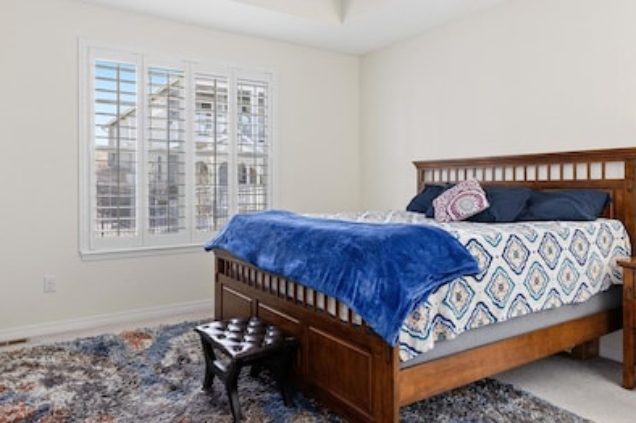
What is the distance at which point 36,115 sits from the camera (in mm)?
4001

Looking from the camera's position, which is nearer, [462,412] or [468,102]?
[462,412]

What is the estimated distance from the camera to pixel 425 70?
189 inches

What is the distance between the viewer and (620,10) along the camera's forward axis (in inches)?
126

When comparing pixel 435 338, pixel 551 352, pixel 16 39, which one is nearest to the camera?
pixel 435 338

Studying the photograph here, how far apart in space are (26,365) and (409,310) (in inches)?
103

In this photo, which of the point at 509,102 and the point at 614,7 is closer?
the point at 614,7

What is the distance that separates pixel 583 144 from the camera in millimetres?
3471

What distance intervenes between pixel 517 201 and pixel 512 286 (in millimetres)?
1247

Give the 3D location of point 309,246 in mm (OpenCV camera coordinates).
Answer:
(-38, 167, 2470)

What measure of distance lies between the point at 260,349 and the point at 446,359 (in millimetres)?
870

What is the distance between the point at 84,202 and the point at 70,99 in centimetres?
85

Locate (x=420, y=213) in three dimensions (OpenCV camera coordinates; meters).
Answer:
(0.87, 0.01, 4.18)

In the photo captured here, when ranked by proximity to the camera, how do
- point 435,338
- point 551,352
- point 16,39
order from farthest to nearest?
1. point 16,39
2. point 551,352
3. point 435,338

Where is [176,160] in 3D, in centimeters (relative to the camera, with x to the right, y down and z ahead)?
(-127, -47, 458)

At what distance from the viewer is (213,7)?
13.5 ft

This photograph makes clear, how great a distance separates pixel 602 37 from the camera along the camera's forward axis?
332cm

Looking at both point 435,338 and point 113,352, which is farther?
point 113,352

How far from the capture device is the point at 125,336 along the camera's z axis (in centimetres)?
383

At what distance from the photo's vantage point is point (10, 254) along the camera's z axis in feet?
13.0

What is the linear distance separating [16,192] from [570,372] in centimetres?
416

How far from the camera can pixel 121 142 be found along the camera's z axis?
4326 mm

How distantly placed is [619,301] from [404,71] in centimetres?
297
